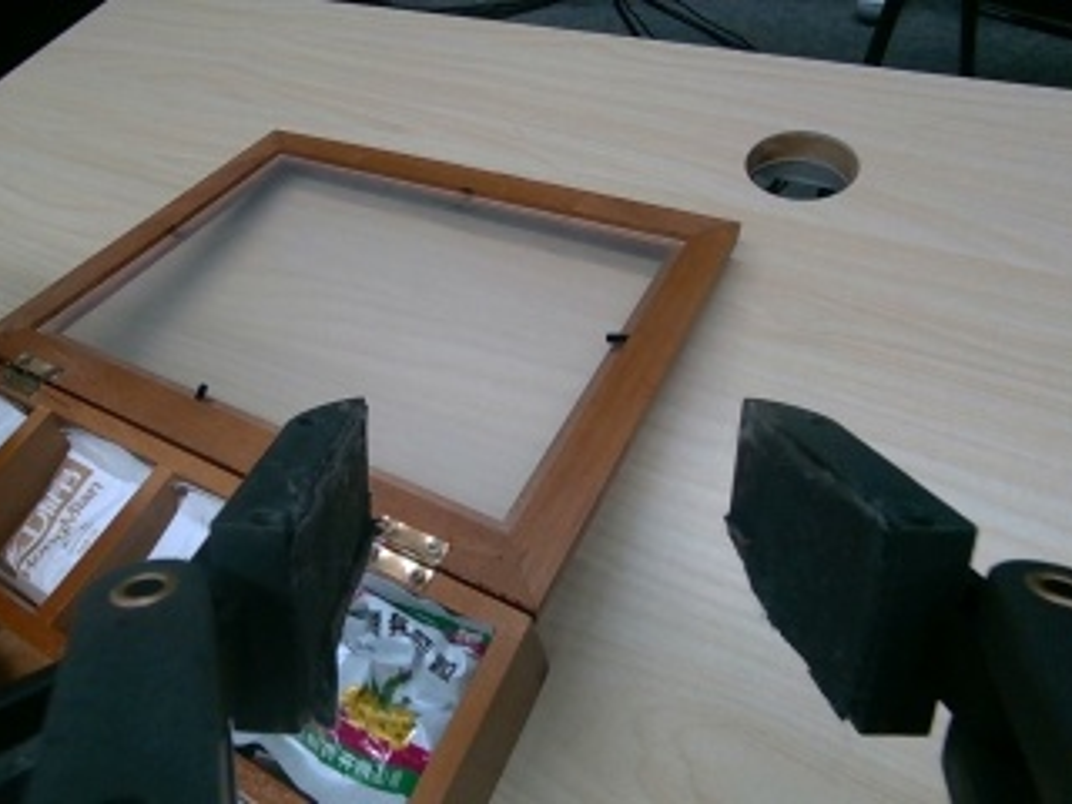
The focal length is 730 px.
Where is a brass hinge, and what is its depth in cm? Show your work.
Location: (407, 551)
Endpoints: (394, 580), (414, 531)
Apparent span = √((414 − 394)² + (580 − 531)²) = 53 px
Physical span ≈ 1.5 cm
Depth = focal length × physical span ÷ apparent span = 730 × 1.5 ÷ 53 = 20.7 cm
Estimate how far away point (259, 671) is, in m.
0.071
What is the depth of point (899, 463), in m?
0.250
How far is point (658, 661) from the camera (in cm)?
22.7
